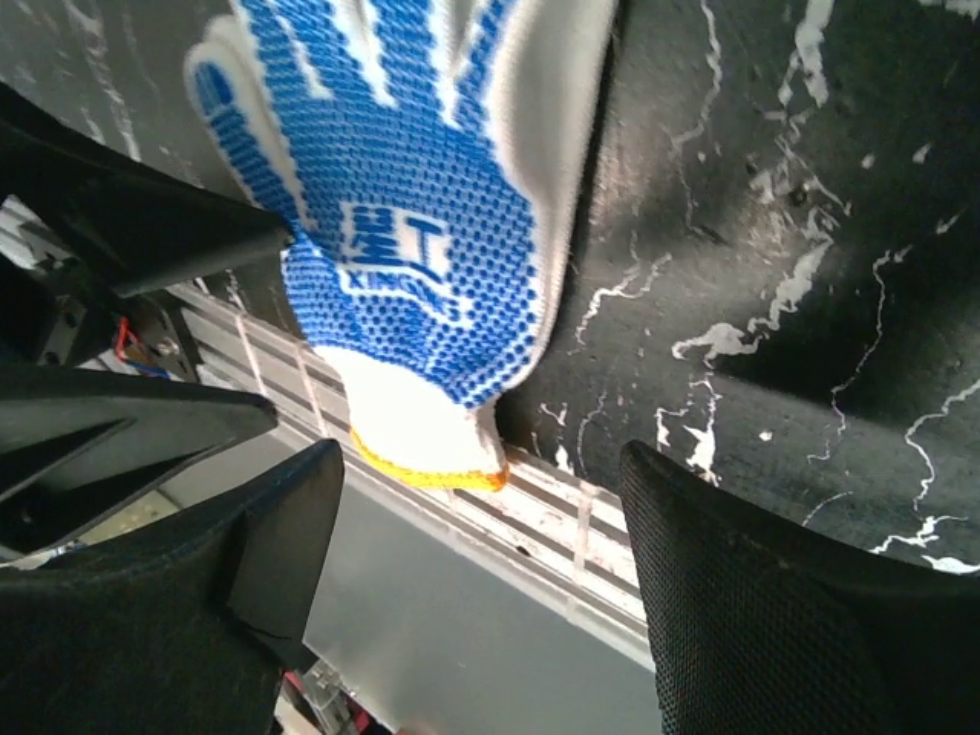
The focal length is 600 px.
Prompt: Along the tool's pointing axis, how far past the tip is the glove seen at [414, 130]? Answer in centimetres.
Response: 7.0 centimetres in the pointing direction.

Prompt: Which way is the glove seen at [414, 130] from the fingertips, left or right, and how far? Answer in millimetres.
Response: About 18 millimetres to the left, I think.

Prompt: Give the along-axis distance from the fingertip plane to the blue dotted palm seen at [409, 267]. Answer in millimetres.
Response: That'd be 67 millimetres.

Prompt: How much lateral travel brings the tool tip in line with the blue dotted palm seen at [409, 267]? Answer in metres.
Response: 0.023 metres to the left or so.

